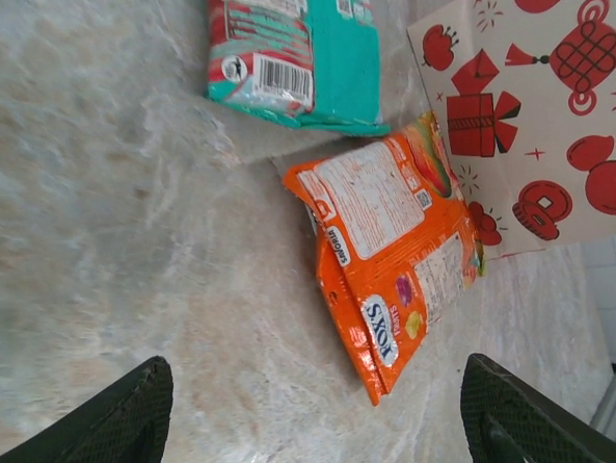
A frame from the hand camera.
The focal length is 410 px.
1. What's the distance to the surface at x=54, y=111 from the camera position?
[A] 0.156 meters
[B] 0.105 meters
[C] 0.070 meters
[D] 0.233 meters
A
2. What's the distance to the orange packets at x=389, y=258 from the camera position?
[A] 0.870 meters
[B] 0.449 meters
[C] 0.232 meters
C
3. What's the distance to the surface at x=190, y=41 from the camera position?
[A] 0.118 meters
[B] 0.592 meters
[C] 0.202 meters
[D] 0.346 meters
C
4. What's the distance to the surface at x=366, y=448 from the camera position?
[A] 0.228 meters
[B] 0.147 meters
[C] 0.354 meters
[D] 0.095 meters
A
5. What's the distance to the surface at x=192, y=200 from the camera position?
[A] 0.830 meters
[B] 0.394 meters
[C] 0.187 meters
C
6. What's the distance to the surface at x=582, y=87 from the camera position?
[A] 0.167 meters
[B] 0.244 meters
B
